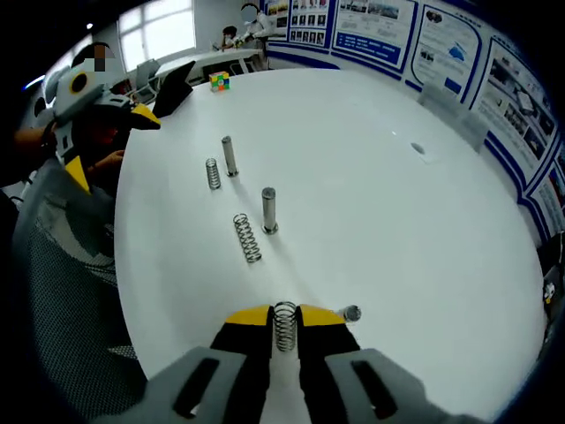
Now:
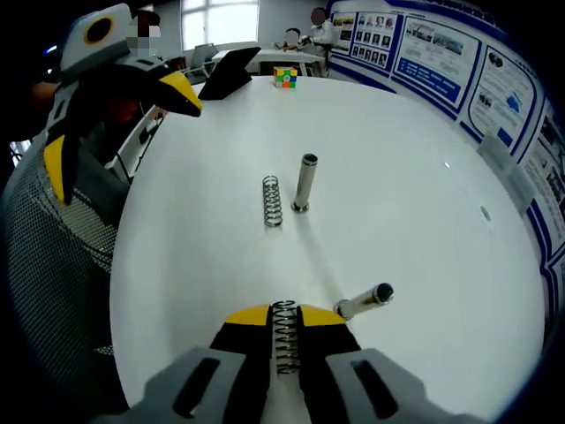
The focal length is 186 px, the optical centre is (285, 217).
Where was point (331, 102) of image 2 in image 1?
[260, 93]
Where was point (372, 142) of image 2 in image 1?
[293, 116]
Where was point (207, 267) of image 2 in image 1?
[181, 221]
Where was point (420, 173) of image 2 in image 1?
[338, 129]
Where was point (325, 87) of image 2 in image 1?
[257, 81]
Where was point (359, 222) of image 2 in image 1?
[278, 171]
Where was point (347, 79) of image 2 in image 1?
[287, 64]
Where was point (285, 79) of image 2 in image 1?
[220, 84]
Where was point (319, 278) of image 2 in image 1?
[252, 209]
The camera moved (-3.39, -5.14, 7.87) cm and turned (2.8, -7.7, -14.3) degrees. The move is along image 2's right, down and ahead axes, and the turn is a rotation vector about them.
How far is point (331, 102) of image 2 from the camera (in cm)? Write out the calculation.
Match in image 1: (260, 93)
Lens distortion: too large to triangulate
Estimated depth ≈ 36.9 cm
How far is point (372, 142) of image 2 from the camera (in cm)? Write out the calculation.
Match in image 1: (293, 116)
Lens distortion: too large to triangulate
Estimated depth ≈ 26.9 cm
